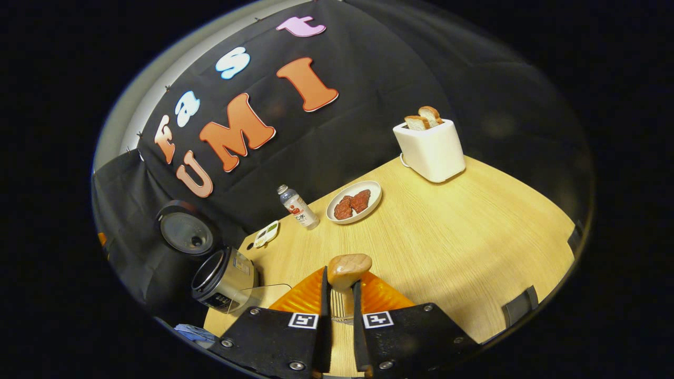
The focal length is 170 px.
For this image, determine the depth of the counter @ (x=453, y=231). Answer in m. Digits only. 0.253
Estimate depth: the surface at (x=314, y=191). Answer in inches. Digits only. 31.5
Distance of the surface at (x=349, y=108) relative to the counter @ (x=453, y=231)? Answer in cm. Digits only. 61.5
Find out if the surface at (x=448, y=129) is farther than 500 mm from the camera no
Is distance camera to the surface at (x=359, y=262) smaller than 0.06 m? no
